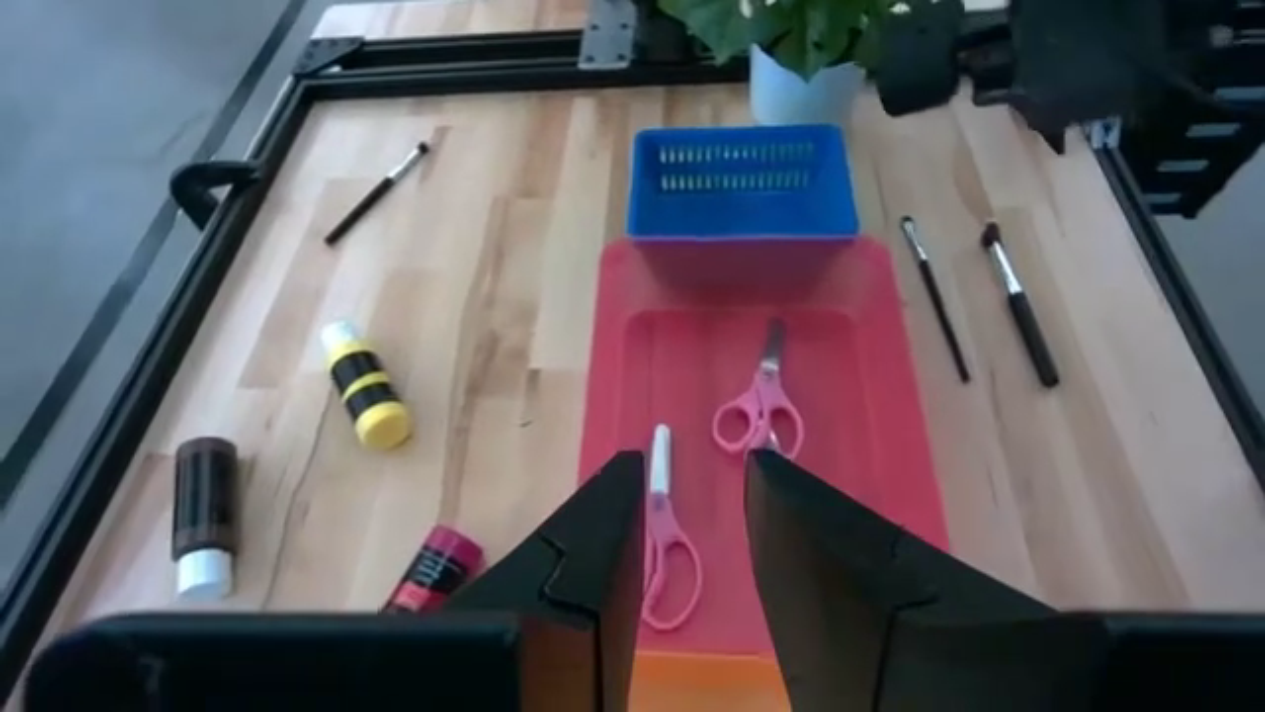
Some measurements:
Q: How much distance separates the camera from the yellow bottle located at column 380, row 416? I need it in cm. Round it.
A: 41 cm
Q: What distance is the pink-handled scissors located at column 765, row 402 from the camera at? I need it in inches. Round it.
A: 16 in
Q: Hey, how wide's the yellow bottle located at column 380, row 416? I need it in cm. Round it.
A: 3 cm
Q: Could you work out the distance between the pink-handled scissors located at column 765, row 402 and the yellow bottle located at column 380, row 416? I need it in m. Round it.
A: 0.25 m
